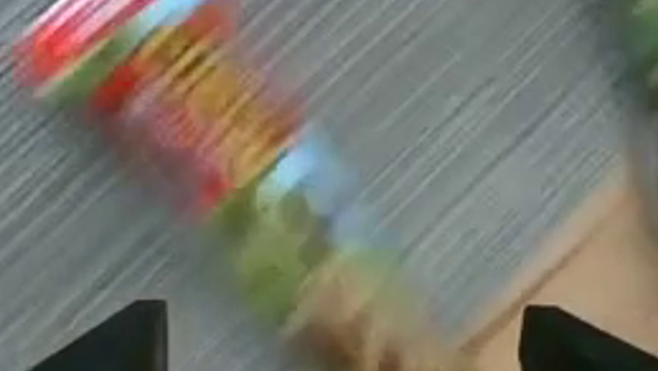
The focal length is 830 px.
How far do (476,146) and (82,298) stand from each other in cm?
9.5

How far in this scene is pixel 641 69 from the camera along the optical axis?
0.194 metres

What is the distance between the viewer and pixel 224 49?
0.506 feet

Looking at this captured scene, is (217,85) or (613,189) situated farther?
(613,189)

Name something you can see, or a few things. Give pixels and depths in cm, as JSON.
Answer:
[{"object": "red-ended shiny wrapped granola bar", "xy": [240, 212], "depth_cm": 15.4}]

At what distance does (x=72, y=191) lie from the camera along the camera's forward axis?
0.524 feet

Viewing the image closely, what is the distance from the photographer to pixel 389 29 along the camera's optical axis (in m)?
0.182

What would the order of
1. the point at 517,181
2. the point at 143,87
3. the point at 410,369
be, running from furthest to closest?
the point at 517,181
the point at 410,369
the point at 143,87

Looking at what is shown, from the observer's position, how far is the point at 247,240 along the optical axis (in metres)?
0.156

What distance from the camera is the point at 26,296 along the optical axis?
0.521ft

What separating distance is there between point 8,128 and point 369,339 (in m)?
0.082

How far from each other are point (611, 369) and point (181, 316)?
10.5 centimetres

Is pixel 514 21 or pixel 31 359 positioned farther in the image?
pixel 514 21

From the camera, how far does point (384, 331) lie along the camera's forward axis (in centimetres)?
17.1

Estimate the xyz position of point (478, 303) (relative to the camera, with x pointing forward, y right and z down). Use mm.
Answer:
(200, 36, 29)

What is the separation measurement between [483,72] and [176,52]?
0.250 ft

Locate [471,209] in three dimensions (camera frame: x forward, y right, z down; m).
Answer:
(0.196, 0.033, 0.006)

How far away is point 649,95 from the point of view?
19.9cm
